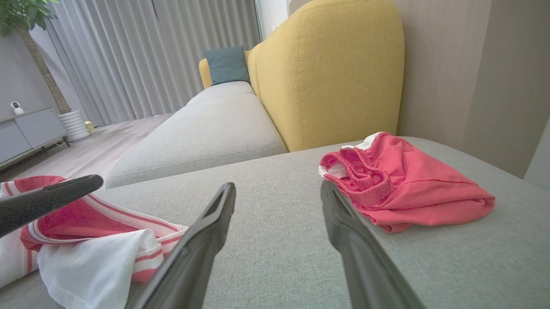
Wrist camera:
For the yellow backrest at (330, 73) versus pixel (361, 137), closer to the camera is the yellow backrest at (330, 73).
The z-distance from the camera to pixel (393, 35) is 0.484 m.
Behind pixel (414, 258), at a greater camera distance, sits pixel (152, 18), by 2.741 m.
A string stretched from pixel (414, 258) to the yellow backrest at (330, 73) would measure 0.438 m.
